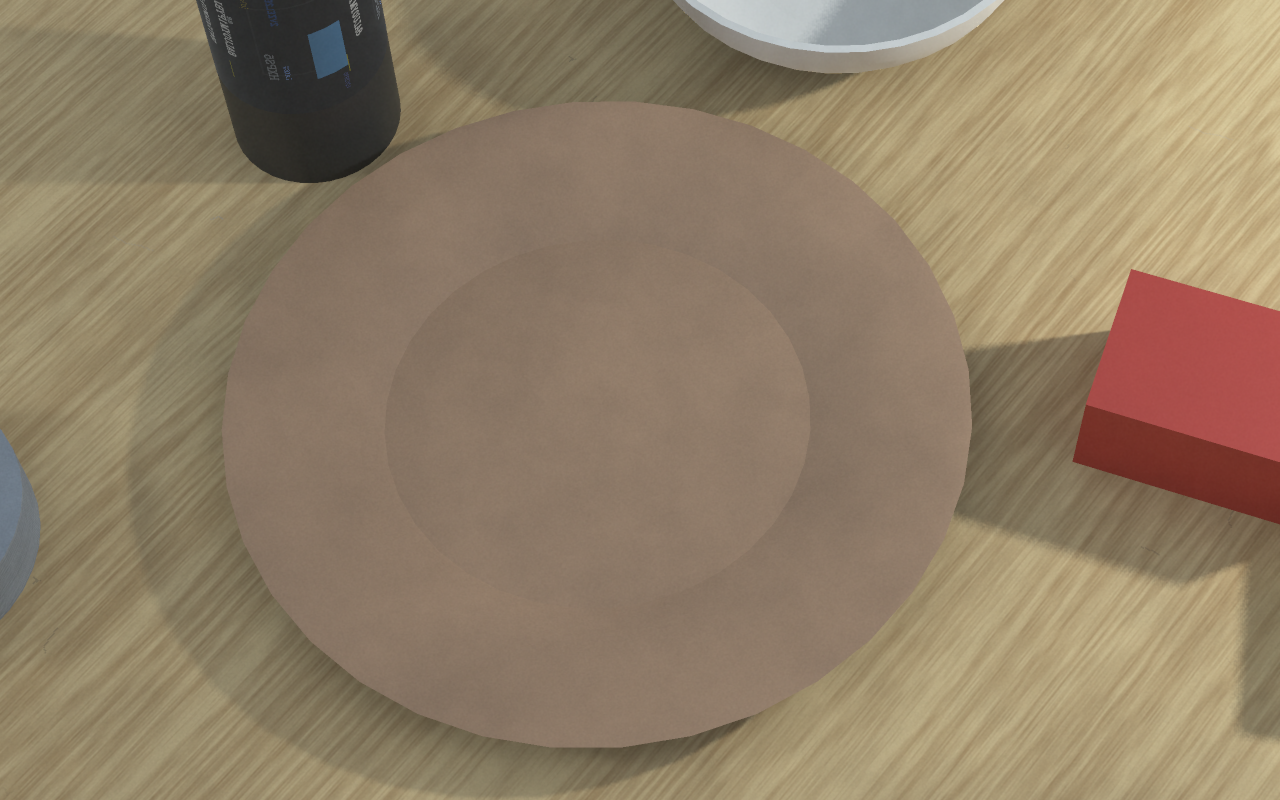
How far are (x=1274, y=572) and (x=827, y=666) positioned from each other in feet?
0.485

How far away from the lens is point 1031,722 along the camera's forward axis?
762 millimetres

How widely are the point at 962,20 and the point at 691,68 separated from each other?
0.104 m

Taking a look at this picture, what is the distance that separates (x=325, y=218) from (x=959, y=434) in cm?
22.8

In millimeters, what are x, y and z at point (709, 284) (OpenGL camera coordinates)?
(24, 39, -843)

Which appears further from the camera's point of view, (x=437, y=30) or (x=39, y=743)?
(x=437, y=30)

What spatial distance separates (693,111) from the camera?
0.868 meters

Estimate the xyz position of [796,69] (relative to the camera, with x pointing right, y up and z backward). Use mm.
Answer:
(54, 115, -864)

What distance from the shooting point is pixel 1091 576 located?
30.97 inches

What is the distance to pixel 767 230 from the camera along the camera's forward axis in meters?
0.846

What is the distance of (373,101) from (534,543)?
17.1cm

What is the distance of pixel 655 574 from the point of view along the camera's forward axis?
2.585 ft

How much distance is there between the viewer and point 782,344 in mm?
830

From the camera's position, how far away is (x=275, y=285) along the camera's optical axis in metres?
0.837

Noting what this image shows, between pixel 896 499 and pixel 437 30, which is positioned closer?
pixel 896 499

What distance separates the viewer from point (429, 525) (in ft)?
2.624

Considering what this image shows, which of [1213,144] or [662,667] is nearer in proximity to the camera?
[662,667]

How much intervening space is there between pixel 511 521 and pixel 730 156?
155mm

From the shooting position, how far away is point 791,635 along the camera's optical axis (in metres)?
0.766

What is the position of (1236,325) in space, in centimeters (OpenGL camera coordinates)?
(18.9, 2.4, -78.9)

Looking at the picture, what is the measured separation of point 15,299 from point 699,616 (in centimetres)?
26.6
